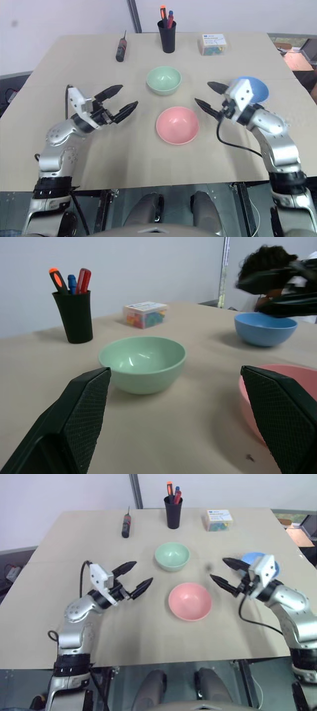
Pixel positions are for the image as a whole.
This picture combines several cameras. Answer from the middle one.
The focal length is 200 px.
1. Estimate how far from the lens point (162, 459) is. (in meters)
0.200 meters
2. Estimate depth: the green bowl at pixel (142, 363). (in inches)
13.8 inches
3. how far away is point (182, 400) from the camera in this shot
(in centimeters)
28.1 centimeters
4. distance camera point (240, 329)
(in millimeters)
447 millimeters
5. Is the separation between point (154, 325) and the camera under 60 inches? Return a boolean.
true
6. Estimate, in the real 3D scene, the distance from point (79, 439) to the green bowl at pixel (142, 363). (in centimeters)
28.7 centimeters
